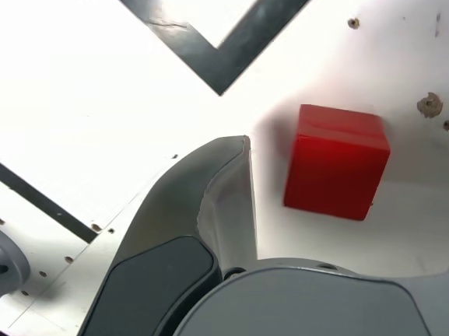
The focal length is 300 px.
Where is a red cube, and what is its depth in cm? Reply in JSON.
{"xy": [338, 163], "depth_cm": 13.1}
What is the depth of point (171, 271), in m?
0.067
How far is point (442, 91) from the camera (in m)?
0.144
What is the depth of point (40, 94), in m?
0.194
